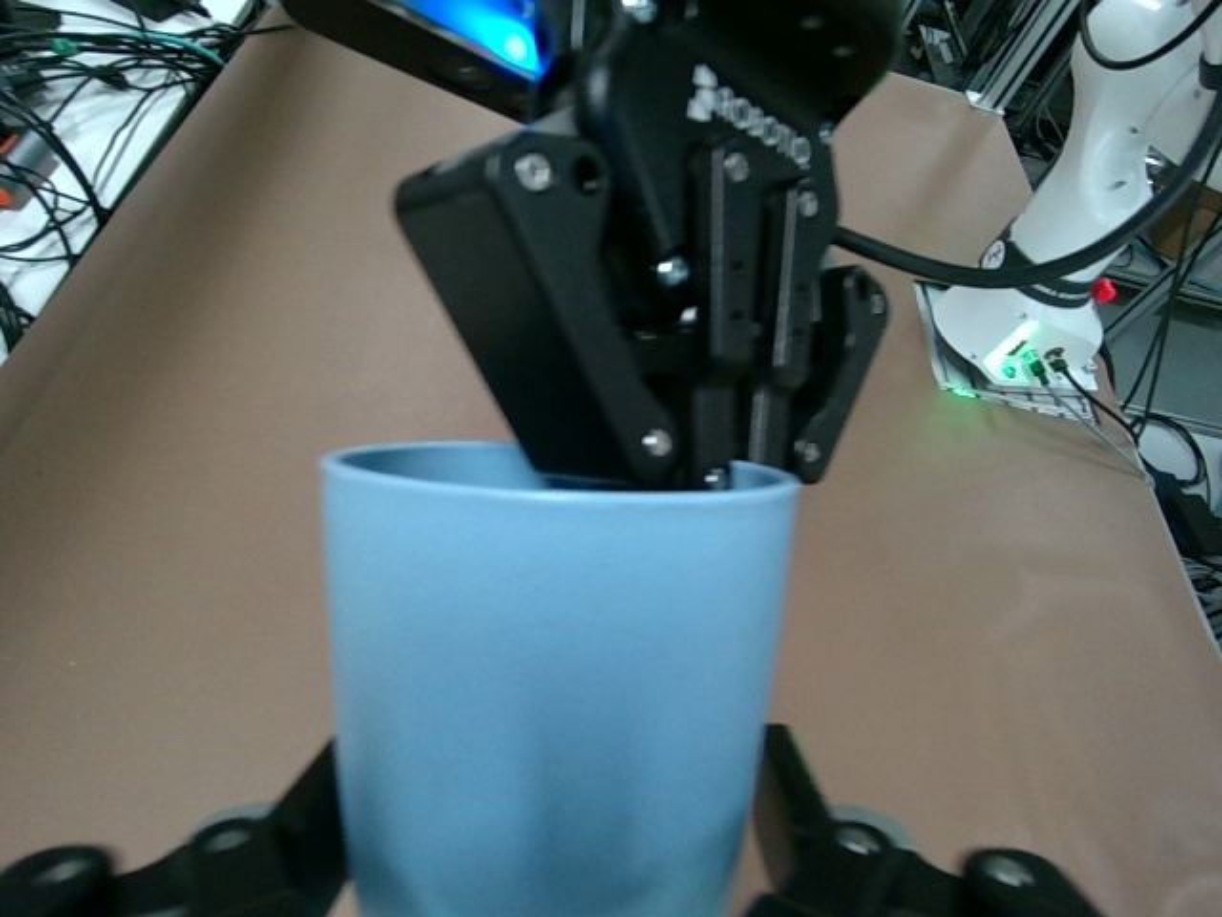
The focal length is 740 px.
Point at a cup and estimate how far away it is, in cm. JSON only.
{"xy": [554, 654], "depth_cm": 9.7}
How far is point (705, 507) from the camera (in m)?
0.099
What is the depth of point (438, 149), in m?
0.938
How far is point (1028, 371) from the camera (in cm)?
93.7
